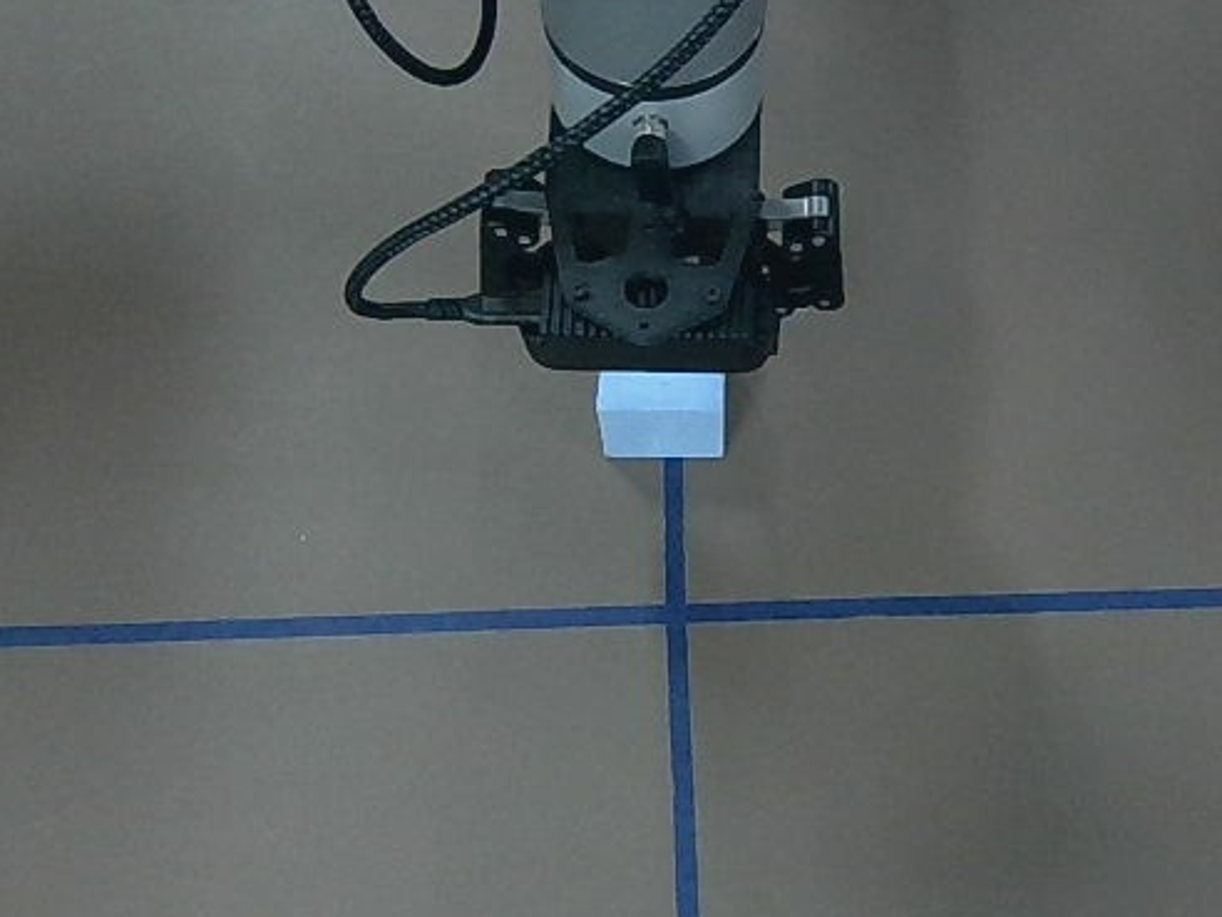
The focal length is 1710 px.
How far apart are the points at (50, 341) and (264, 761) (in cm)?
25.2
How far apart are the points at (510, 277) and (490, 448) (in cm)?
18.5
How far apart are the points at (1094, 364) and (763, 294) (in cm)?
25.2
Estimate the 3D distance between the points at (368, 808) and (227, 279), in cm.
29.1
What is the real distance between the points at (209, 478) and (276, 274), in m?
0.12
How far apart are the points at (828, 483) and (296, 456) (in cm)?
26.7
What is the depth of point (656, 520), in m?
0.85
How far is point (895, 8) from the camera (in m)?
0.99
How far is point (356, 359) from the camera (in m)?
0.89
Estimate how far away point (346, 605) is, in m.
0.83
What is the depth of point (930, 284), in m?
0.92
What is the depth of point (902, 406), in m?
0.89
